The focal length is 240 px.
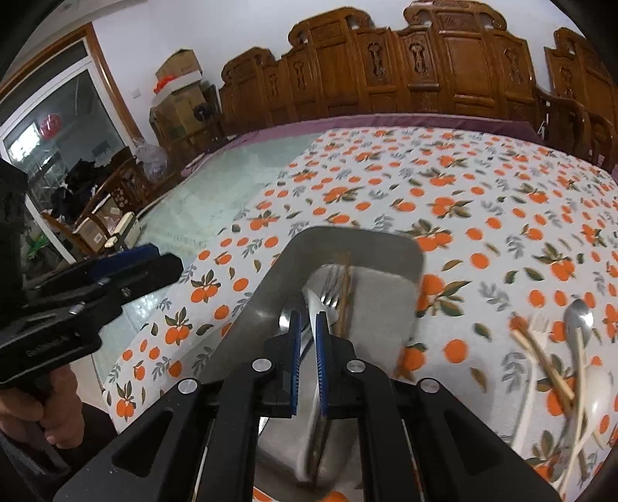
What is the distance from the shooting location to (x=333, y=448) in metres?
0.134

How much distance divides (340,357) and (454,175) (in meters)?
0.351

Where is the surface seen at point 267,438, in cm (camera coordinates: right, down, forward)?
(-3.3, 14.3, 15.0)

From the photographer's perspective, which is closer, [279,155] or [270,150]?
[279,155]

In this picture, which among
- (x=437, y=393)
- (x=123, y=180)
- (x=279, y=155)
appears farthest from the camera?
(x=123, y=180)

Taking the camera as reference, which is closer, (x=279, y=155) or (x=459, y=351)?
(x=459, y=351)

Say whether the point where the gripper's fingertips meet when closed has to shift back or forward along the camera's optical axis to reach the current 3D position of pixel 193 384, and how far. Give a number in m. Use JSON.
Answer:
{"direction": "back", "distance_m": 0.063}

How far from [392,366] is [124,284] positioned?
0.614 feet

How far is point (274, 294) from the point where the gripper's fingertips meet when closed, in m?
0.088

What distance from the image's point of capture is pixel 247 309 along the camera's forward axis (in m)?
0.185

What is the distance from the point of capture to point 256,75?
4.103ft

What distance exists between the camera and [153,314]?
0.299 metres

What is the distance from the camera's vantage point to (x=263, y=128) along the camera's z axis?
1491 mm

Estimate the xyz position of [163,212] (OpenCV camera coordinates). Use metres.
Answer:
(-0.435, -0.145, 0.617)

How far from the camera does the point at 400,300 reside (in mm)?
201

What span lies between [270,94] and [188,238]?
1369 mm

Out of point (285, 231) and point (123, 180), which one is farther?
point (123, 180)

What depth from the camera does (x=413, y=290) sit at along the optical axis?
0.202 meters

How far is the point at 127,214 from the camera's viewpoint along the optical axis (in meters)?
0.543

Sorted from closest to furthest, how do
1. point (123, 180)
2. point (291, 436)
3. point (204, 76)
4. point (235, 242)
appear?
point (291, 436) < point (235, 242) < point (123, 180) < point (204, 76)

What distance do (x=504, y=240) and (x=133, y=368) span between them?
493 millimetres

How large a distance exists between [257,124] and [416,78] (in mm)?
1131

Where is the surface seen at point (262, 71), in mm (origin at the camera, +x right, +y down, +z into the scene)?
(-301, -1274, 1204)

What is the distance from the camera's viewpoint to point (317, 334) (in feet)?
0.336

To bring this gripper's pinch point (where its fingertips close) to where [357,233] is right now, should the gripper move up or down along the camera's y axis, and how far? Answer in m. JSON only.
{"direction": "up", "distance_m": 0.061}

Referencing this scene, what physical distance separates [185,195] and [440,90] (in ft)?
3.807

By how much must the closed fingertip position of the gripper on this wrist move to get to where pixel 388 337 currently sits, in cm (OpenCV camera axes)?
(6.6, 2.7, 5.3)
